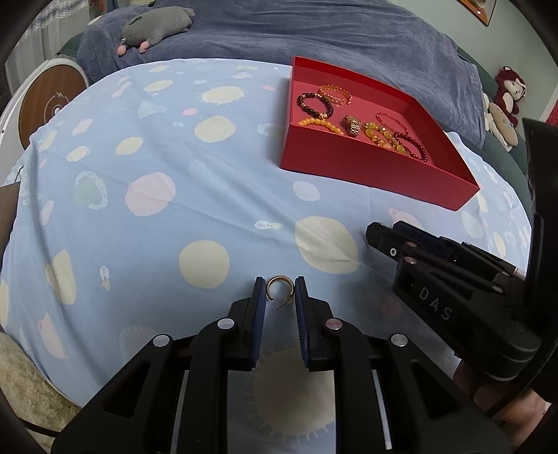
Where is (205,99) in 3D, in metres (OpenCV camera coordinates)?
(-0.100, -0.172, 0.242)

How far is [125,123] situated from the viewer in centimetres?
19.9

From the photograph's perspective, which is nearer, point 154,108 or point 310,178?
point 310,178

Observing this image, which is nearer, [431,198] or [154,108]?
[431,198]

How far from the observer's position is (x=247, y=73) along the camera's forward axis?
1.012ft

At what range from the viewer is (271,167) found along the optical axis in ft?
0.62

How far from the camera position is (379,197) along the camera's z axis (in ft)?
0.64

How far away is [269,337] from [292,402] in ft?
0.15

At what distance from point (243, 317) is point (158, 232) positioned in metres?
0.10

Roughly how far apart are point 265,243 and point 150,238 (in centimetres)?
8.5

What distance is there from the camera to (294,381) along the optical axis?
0.10 meters

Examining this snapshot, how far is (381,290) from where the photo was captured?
0.14 metres

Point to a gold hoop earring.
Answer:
[278, 284]

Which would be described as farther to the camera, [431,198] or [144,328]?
[431,198]

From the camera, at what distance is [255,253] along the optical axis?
14.3 centimetres

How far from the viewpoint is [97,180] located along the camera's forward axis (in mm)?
151

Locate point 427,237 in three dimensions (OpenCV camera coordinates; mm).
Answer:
(113, 8, 136)

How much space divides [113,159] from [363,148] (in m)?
0.24
